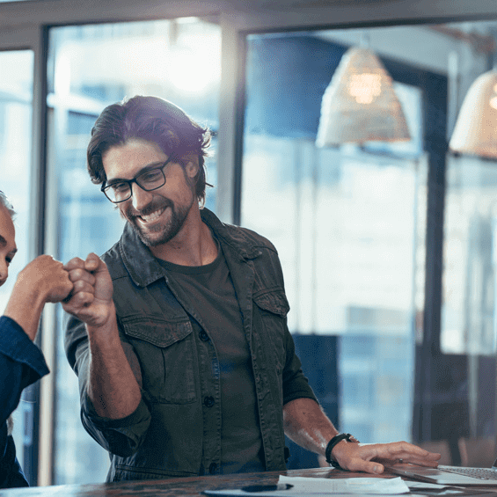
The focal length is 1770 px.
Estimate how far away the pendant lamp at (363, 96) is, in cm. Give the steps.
Edges: (361, 45), (361, 143)
Physical size across the view ≈ 24.8 cm
Apparent size = 143 - 45 = 98 px
Depth = focal length × physical size / apparent size = 1770 × 24.8 / 98 = 447.9 cm
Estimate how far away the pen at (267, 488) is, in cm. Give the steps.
Edges: (240, 488), (292, 487)
Physical size across the view ≈ 8.4 cm
Apparent size = √((292 - 240)² + (488 - 487)²) = 52 px
Depth = focal length × physical size / apparent size = 1770 × 8.4 / 52 = 285.9 cm
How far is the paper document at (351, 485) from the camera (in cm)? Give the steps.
Edges: (278, 484), (407, 485)
Physical size across the view ≈ 21.1 cm
Apparent size = √((407 - 278)² + (485 - 484)²) = 129 px
Depth = focal length × physical size / apparent size = 1770 × 21.1 / 129 = 289.5 cm
